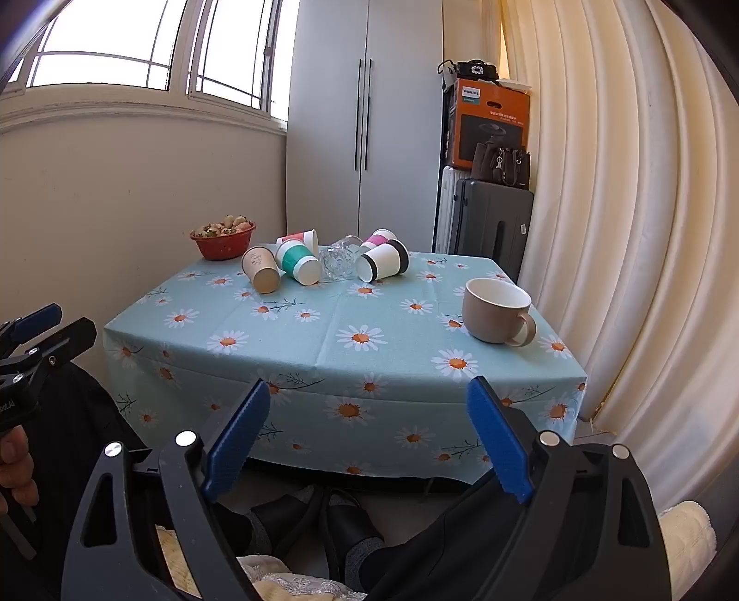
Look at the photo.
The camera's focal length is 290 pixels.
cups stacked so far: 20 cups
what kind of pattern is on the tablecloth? it has white daisies with orange centers on a light blue background.
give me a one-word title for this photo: cups
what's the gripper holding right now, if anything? nothing, it's empty
ok so the box at (492, 127) and the point at (188, 251), which one is further away from the camera in this shot The box at (492, 127).
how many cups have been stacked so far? 20 cups have been stacked so far.
